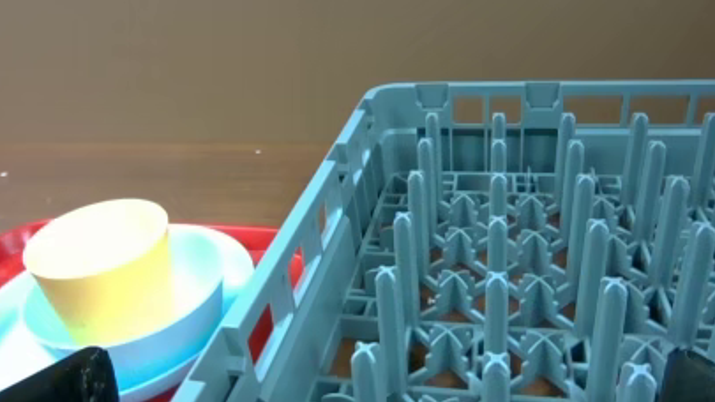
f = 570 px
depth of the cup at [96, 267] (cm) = 31.2
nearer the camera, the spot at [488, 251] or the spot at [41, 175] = spot at [488, 251]
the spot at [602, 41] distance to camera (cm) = 54.6
